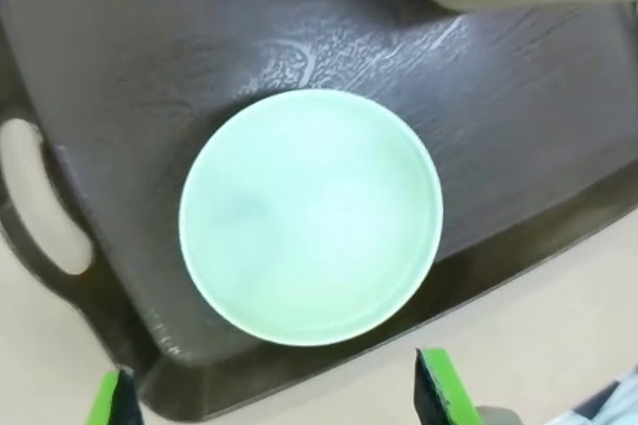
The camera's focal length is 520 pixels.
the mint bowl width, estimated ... 0.114 meters.
